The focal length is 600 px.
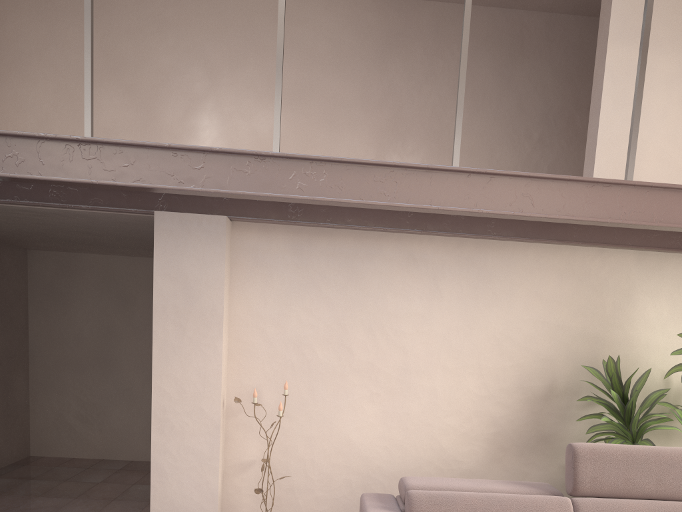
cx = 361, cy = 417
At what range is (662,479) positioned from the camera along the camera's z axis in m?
2.96

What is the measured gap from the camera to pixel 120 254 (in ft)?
18.8

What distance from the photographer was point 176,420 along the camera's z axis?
3.53 m

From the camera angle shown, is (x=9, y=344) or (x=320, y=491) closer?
(x=320, y=491)

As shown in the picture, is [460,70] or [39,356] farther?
[39,356]

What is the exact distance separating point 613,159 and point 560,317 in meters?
1.03

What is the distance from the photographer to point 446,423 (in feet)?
12.5

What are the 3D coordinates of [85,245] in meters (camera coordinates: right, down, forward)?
(-2.38, -1.48, 5.20)

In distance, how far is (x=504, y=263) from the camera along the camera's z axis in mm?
3697

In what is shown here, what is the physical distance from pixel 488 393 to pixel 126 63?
4.17 m

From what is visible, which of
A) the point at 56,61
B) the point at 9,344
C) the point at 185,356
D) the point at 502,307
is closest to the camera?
the point at 185,356

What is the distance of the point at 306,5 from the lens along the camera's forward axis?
16.7ft

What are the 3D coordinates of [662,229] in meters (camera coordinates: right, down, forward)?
(1.52, -0.95, 3.06)

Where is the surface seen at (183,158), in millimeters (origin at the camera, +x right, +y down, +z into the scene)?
(-838, -1219, 2843)

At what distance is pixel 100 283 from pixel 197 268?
2.98 m

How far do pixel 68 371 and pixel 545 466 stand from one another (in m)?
4.65

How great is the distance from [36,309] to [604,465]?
5408 mm

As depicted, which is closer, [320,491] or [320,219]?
[320,219]

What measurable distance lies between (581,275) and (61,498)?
13.5ft

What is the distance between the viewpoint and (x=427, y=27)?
5.18 meters

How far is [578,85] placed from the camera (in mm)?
5314

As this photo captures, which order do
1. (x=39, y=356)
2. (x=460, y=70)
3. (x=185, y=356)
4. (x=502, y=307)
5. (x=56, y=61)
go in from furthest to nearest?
(x=39, y=356), (x=56, y=61), (x=502, y=307), (x=185, y=356), (x=460, y=70)

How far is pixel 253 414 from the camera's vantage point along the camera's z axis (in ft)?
12.3
